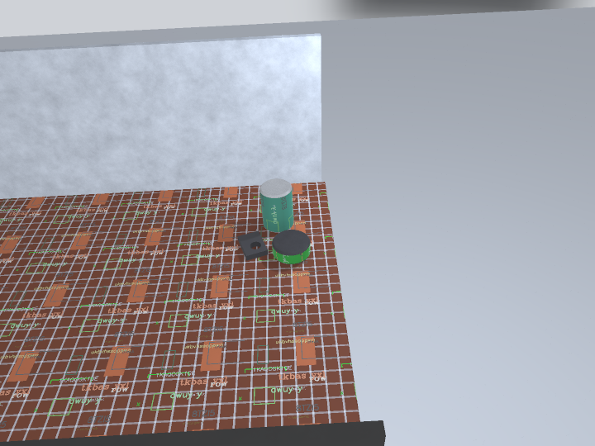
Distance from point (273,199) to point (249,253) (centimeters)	13.2 cm
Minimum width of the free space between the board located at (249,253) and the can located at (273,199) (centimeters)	2.4 cm
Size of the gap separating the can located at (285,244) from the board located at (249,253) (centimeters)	1.1 cm
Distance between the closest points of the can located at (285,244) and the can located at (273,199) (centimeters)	2.8 cm
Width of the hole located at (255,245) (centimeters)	2.5 cm
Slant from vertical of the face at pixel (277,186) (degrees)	90 deg
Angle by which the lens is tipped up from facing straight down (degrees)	50 deg
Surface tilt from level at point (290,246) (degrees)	0 deg
